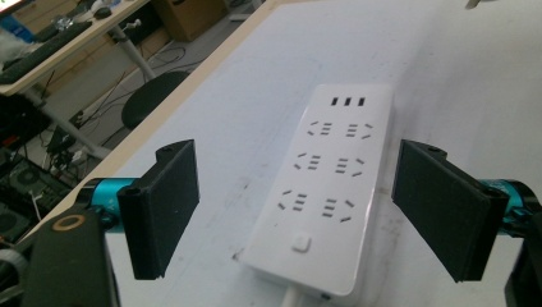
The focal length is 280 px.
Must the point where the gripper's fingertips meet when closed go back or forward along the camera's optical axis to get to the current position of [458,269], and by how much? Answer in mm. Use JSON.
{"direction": "back", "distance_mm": 40}

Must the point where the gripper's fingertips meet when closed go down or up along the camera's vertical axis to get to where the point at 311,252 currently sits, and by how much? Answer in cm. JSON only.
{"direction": "down", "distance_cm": 6.4}

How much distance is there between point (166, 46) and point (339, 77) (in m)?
2.594

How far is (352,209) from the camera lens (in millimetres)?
212

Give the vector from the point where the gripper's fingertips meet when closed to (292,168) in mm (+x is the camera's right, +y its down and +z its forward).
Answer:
(10, 6, 144)

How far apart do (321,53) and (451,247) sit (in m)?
0.392

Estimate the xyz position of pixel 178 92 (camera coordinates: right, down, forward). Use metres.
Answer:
(-0.173, -0.113, 0.516)

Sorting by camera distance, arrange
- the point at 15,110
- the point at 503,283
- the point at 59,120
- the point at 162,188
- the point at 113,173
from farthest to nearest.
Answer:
the point at 15,110, the point at 59,120, the point at 113,173, the point at 503,283, the point at 162,188

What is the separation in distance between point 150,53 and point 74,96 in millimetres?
1124

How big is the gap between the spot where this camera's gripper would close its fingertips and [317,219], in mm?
114

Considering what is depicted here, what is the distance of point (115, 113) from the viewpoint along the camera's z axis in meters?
1.995

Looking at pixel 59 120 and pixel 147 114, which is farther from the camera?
pixel 59 120

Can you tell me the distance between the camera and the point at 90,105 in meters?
2.211

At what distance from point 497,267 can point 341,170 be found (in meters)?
0.123

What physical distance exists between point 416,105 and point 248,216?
0.213 metres

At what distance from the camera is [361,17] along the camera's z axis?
1.496 feet

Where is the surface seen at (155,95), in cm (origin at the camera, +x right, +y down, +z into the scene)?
(-43.4, -21.8, 103.5)

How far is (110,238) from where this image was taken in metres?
0.314

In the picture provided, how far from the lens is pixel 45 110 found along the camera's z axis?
4.598 feet

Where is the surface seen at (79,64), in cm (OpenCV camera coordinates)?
(-107.9, -50.2, 155.2)

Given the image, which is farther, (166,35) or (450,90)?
(166,35)

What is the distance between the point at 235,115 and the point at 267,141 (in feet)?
0.262

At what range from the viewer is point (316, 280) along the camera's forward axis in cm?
18.6

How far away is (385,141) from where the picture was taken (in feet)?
0.819

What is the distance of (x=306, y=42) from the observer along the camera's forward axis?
46.0 cm

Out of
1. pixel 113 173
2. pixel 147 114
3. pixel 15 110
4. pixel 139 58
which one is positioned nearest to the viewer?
pixel 113 173

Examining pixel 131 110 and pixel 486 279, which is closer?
pixel 486 279
